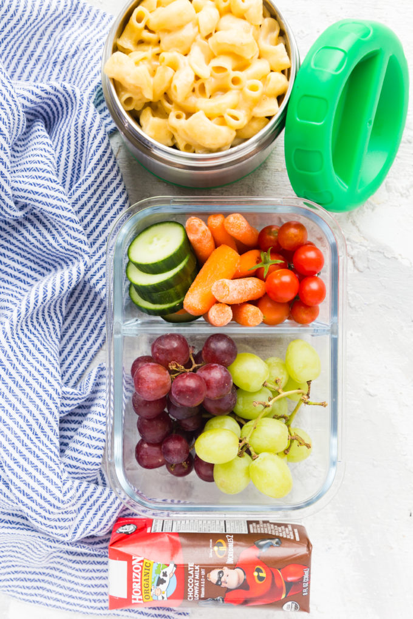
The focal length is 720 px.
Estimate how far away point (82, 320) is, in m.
0.510
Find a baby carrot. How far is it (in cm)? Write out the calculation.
Position in the image: (208, 278)
Edge pixels: (188, 313), (231, 248)
Apparent span = sqrt((231 - 188)^2 + (313 - 248)^2) = 78 px
True span: about 4.8 cm
Depth = focal length * true span / apparent span = 720 * 4.8 / 78 = 44.3 cm
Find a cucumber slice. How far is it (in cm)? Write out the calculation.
Position in the image: (160, 277)
Edge pixels: (129, 281), (194, 268)
Apparent span = sqrt((194 - 129)^2 + (281 - 268)^2) = 66 px
True span: about 4.1 cm
Depth = focal length * true span / apparent span = 720 * 4.1 / 66 = 44.7 cm
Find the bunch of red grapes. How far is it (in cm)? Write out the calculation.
Position in the image: (180, 400)
Edge pixels: (161, 465), (210, 335)
Apparent span = sqrt((210 - 161)^2 + (465 - 335)^2) = 139 px
True span: about 8.7 cm
Depth = focal length * true span / apparent span = 720 * 8.7 / 139 = 45.1 cm
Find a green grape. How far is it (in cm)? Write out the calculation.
Position in the image: (271, 474)
Edge pixels: (257, 456), (285, 494)
Apparent span = sqrt((285 - 257)^2 + (494 - 456)^2) = 47 px
True span: about 2.9 cm
Depth = focal length * true span / apparent span = 720 * 2.9 / 47 = 44.4 cm
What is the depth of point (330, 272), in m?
0.479
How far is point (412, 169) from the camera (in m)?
0.523
